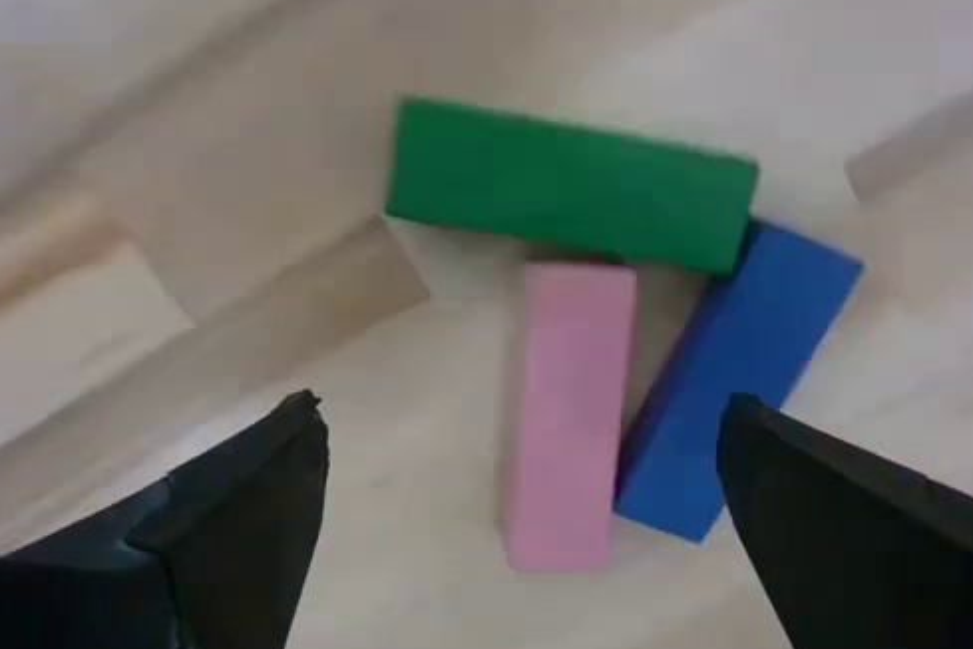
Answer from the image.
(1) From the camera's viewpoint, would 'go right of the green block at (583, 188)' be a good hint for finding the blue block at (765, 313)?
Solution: Yes
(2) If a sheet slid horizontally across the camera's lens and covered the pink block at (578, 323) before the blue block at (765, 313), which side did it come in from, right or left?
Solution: Left
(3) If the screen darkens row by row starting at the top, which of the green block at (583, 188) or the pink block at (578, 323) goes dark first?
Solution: The green block
